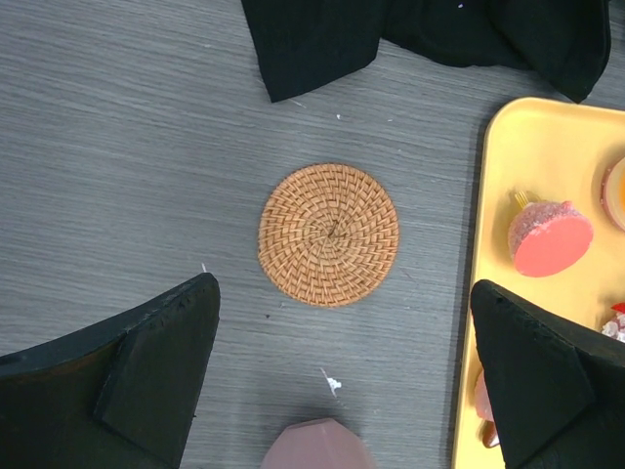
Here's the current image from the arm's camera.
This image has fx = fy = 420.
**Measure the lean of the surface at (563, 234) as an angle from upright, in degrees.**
59 deg

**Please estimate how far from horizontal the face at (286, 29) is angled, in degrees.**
30 deg

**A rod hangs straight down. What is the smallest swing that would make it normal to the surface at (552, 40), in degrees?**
12 deg

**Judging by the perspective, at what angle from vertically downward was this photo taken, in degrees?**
5 deg

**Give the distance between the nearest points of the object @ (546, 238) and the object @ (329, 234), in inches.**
3 inches

